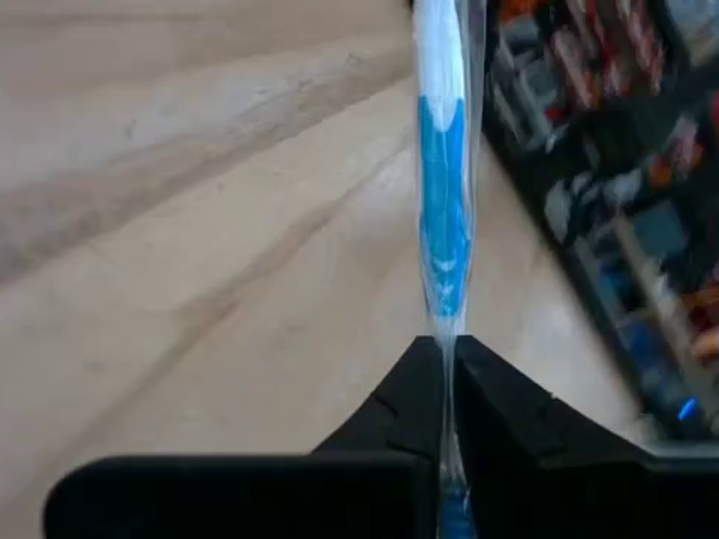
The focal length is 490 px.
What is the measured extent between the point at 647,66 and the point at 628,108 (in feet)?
0.149

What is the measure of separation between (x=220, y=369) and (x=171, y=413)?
0.024 m

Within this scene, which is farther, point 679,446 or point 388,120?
point 679,446

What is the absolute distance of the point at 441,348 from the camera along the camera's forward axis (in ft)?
0.316

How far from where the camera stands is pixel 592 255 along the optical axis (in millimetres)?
596

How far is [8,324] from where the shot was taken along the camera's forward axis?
13.8 cm

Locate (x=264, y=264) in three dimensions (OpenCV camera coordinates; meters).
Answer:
(-0.041, -0.002, 0.216)

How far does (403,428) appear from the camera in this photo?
63 millimetres

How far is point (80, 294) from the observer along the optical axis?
0.508ft

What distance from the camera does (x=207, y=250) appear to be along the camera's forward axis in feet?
0.643

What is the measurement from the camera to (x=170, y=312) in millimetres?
174

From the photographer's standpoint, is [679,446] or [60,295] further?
[679,446]

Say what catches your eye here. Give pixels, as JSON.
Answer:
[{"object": "toothbrush", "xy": [442, 333]}]

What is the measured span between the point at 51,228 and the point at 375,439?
14.1 cm

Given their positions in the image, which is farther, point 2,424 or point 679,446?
point 679,446

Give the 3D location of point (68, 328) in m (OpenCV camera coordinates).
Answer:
(-0.086, 0.018, 0.149)

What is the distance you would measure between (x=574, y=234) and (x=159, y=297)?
1.772 feet

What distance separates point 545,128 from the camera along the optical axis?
54.5cm
